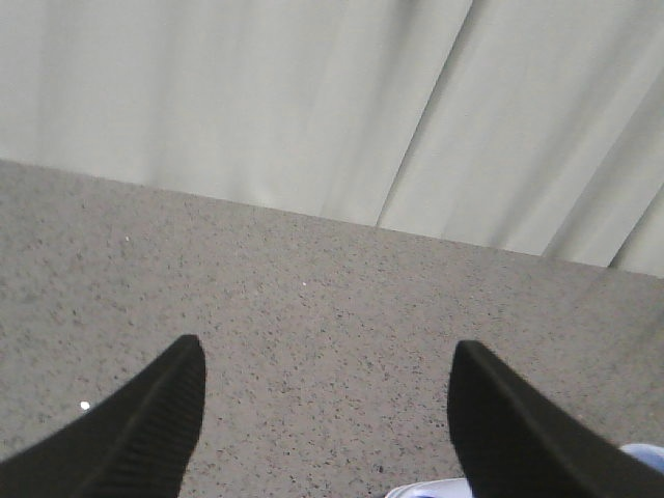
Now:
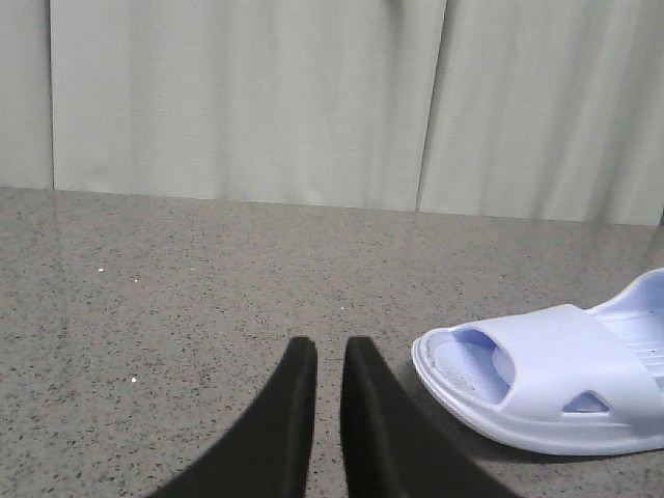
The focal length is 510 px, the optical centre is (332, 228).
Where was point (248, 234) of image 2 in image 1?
[180, 257]
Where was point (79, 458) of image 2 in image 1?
out of view
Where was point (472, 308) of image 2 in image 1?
[431, 405]
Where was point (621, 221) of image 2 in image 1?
[575, 259]
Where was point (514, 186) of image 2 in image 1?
[483, 210]
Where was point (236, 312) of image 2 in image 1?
hidden
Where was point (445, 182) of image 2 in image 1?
[415, 200]
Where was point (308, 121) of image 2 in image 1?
[274, 111]
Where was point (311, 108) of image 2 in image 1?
[281, 96]
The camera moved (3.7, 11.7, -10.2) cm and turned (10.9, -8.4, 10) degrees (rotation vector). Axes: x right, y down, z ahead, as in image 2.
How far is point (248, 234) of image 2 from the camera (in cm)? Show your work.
Match in image 1: (180, 257)
Lens distortion: small
Without the rotation = (180, 257) rotated by (-10.9, 8.4, -10) degrees = (270, 374)
Parallax in y = 374 - 234 = 140 px
Pixels from centre = 374 - 228 = 146 px
Depth = (focal length × move down - pixels from centre × move ahead) / parallax = (510 × 11.7 - 146 × (-10.2)) / 140 = (5967 - (-1489.2)) / 140 = 7456.2 / 140 = 53.3 cm
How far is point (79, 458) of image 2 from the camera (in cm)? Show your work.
Match in image 1: out of view, so can't triangulate
Depth by eye ≈ 25.4 cm
